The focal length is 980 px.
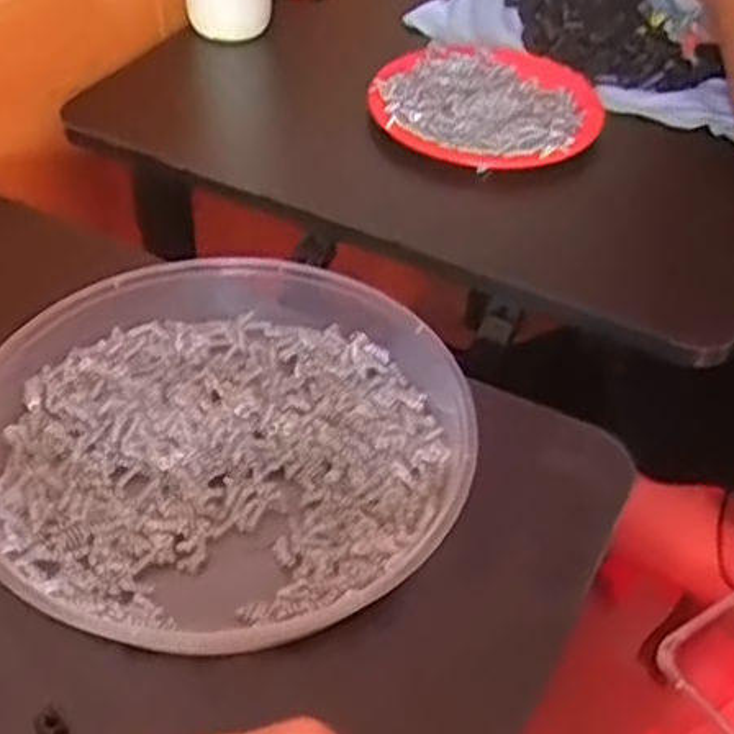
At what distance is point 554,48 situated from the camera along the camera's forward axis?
0.791 meters

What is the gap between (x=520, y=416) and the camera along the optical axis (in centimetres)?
48.5

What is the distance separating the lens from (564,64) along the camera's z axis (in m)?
0.775

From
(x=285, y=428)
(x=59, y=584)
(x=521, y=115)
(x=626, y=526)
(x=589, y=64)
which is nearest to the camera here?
(x=59, y=584)

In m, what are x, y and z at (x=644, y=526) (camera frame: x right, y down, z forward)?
(0.280, 0.161, 0.978)

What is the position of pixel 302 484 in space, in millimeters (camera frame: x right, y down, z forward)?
(-31, 56, 465)

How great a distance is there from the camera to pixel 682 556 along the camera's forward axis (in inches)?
38.28

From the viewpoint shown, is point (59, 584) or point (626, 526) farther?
point (626, 526)

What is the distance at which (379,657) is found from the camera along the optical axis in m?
0.421

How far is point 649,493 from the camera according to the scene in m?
0.955

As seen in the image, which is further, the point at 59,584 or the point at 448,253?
the point at 448,253

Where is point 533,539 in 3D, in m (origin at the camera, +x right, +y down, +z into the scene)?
(0.079, 0.082, 0.461)

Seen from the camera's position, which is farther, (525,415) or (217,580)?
(525,415)

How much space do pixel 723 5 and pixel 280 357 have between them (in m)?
0.430

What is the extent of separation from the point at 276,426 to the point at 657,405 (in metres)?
0.425

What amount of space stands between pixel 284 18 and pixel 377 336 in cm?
41.9

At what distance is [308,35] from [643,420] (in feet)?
1.447

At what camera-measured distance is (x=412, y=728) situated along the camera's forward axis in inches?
16.45

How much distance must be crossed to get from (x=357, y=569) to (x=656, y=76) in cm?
51.8

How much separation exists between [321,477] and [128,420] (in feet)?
0.326

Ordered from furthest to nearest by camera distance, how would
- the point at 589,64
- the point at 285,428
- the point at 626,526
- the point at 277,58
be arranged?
the point at 626,526 → the point at 277,58 → the point at 589,64 → the point at 285,428

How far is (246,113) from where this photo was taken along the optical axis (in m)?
0.856

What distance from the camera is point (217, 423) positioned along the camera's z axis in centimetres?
48.2
